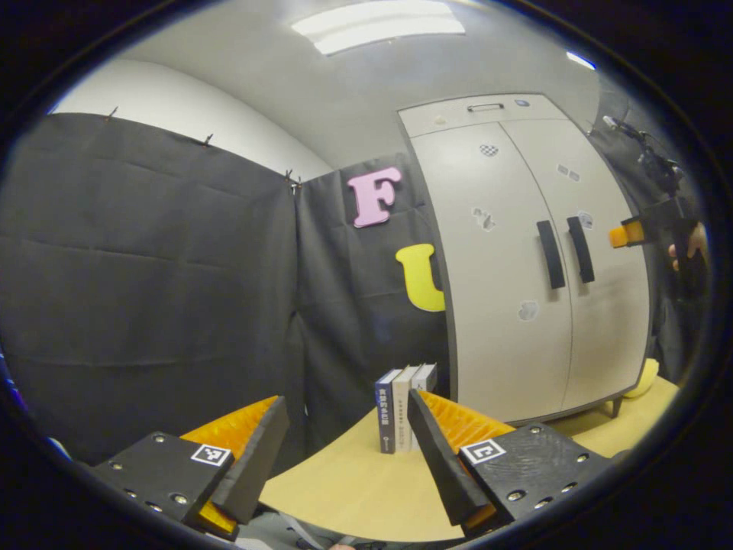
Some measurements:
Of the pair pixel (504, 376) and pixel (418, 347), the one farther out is pixel (418, 347).
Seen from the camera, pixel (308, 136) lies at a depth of 204.3 centimeters.
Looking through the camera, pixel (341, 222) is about 122.2 centimeters away.
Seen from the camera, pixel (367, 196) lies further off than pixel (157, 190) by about 62.1 centimeters.
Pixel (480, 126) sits 47.7 centimeters from the camera.
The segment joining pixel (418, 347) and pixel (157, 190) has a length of 130.3 centimeters.
